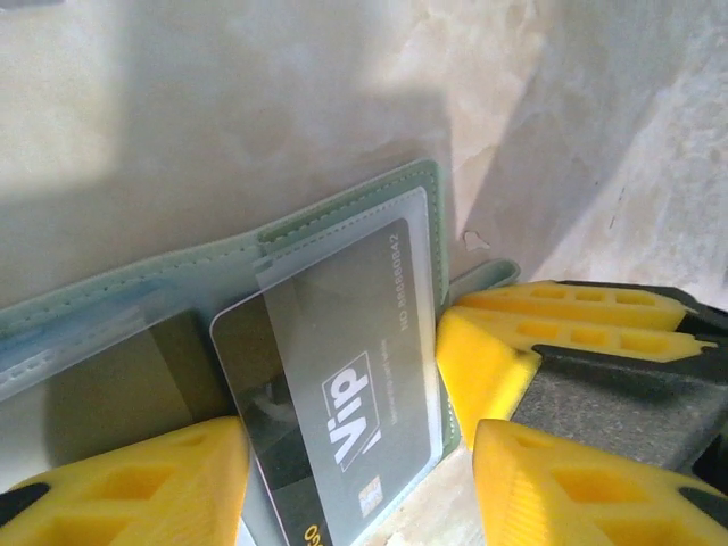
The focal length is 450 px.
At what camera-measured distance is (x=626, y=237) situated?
0.770 ft

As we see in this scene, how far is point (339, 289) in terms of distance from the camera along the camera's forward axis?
0.10 meters

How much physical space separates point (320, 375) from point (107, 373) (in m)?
0.04

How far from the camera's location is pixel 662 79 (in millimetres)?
213

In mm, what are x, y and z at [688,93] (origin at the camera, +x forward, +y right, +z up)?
(240, 180, 99)

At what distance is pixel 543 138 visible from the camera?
0.516 ft

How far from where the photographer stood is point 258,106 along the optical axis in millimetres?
87

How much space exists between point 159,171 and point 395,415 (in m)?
0.09

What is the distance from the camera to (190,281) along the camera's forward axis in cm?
8.4

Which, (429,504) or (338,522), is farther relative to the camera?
(429,504)

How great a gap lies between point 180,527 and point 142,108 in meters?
0.07

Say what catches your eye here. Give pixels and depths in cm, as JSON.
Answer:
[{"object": "dark grey credit card", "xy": [342, 387], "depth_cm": 11.0}, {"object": "card holder", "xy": [342, 222], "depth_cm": 10.4}]

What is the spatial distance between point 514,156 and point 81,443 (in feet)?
0.46

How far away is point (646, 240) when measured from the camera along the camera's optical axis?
258 mm

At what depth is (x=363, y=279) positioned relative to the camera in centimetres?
11.0

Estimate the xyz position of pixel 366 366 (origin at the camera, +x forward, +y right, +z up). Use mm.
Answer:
(115, 3, -23)

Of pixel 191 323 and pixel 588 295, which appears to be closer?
pixel 191 323

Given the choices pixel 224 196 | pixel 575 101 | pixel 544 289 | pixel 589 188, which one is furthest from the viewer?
pixel 589 188
